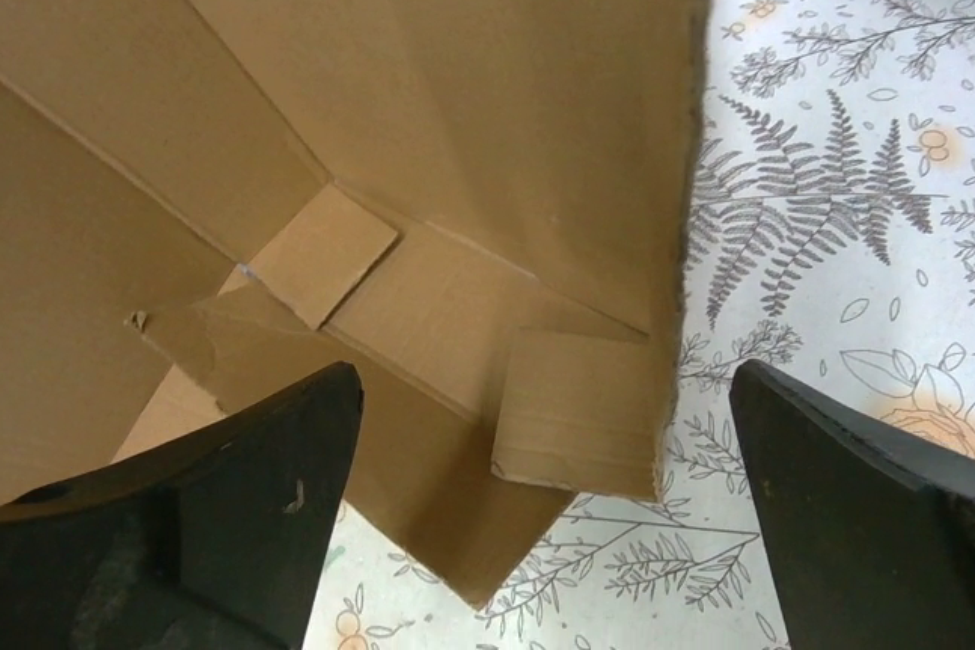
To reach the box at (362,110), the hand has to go left.
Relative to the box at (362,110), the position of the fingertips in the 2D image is lower.
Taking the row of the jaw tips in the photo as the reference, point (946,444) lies below it.
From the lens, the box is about 218 millimeters away.
